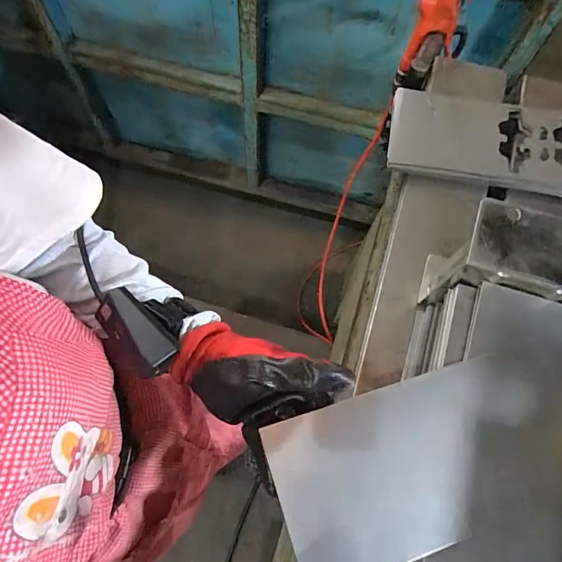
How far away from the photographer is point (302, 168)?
4.689 feet

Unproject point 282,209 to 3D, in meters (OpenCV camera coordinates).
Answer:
(0.000, -0.289, 1.649)

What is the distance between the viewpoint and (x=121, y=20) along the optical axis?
1080mm

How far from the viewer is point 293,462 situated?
0.30 meters

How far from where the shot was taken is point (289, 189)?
1542 millimetres

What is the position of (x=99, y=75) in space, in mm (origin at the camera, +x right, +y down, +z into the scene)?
(-562, -629, 1241)

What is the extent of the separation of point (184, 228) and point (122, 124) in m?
0.41

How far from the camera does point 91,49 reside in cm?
116.3

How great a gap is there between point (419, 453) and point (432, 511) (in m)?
0.04

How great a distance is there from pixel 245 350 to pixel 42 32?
1.28 metres

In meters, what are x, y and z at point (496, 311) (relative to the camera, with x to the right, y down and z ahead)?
(0.195, 0.029, 0.373)

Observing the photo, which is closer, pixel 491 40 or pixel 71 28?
pixel 491 40

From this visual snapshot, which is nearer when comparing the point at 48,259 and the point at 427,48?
the point at 48,259

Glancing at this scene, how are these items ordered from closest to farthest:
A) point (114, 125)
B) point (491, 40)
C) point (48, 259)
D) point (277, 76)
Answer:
point (48, 259) → point (491, 40) → point (277, 76) → point (114, 125)

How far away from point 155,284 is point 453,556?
33.5 cm

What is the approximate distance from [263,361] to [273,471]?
83 millimetres

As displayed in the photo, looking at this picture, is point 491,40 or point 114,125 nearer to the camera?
point 491,40

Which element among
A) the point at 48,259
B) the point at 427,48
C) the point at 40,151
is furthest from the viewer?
the point at 427,48

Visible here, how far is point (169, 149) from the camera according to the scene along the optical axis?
59.51 inches

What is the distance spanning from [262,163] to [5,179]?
4.165ft

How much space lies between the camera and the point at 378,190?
143.1 cm

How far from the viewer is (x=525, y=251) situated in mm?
368

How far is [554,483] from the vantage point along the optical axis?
315mm
